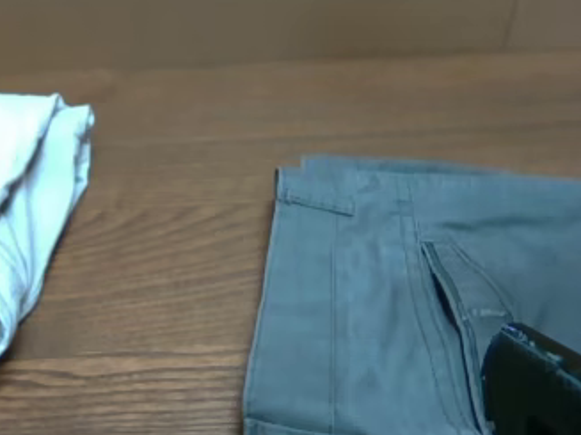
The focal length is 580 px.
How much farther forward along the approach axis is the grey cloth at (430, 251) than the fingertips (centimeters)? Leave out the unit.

20.7

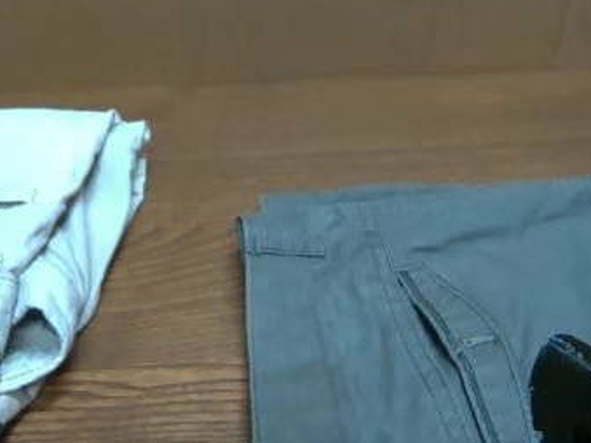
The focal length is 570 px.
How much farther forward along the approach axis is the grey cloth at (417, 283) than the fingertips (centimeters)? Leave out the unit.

19.1

